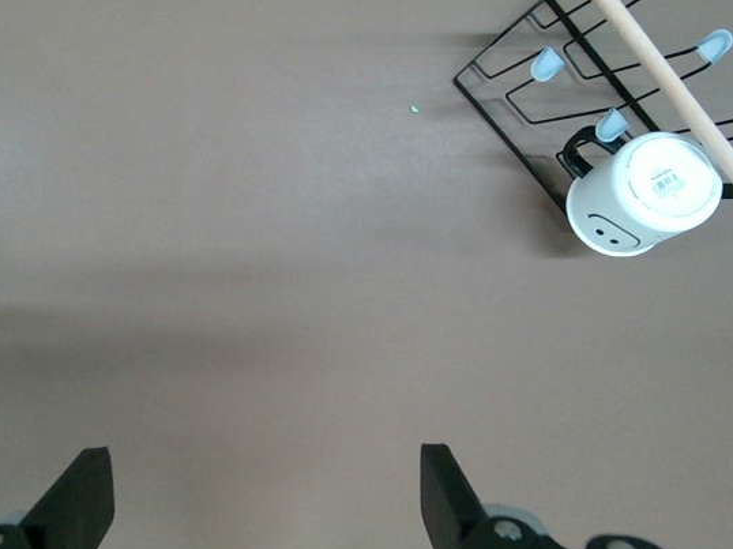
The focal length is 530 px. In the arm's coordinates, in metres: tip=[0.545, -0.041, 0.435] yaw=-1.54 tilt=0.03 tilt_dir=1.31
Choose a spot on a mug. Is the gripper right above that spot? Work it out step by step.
Mug: at (657, 190)
Where the gripper would land: (300, 274)
Gap right in the picture ≈ 0.302 m
Gap up in the picture ≈ 0.087 m
Picture right, in the arm's axes = (cos(yaw), sin(yaw)) = (cos(-1.54), sin(-1.54)) = (0.031, -1.000)
Picture up, in the arm's axes = (-sin(yaw), cos(yaw)) = (1.000, 0.031)
Move = gap right × picture right + gap up × picture up = 0.302 × (0.031, -1.000) + 0.087 × (1.000, 0.031) = (0.096, -0.299) m
New position = tip + move = (0.545, -0.041) + (0.096, -0.299) = (0.641, -0.340) m
Length of the move = √(0.096² + (-0.299)²) = 0.314 m
Lined up (within 0.02 m)? 0.314 ≥ 0.02, so no
